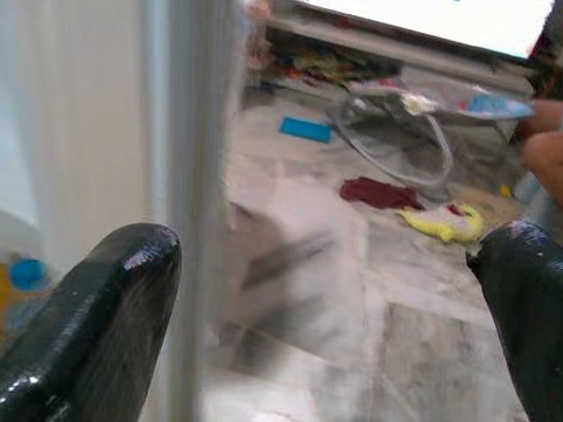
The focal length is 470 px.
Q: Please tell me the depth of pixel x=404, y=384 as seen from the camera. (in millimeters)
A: about 1035 mm
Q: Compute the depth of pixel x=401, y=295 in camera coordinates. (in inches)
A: about 49.4 in
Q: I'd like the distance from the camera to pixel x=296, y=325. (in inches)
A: about 43.8 in
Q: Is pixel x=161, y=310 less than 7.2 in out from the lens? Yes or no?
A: yes
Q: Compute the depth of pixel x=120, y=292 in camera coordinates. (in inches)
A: about 2.8 in
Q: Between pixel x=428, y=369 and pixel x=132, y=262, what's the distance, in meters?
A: about 1.120 m
